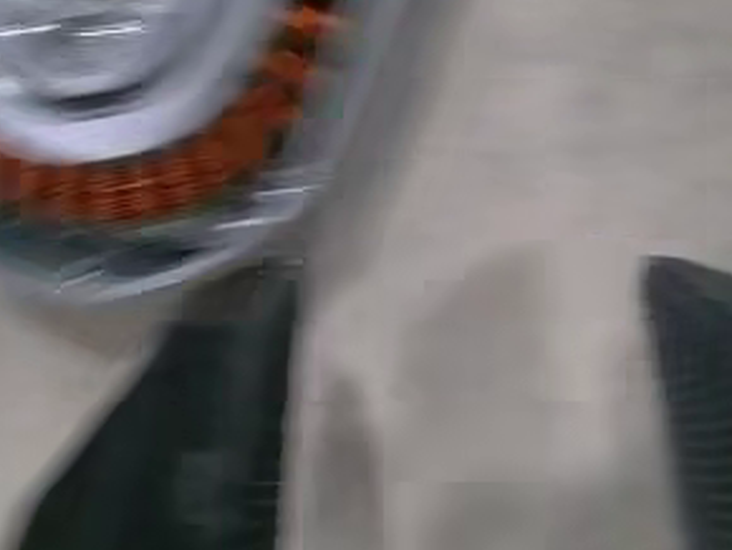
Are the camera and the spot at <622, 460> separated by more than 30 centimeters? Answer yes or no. No
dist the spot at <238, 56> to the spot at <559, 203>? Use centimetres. 4.5
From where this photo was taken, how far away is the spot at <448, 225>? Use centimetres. 12.7
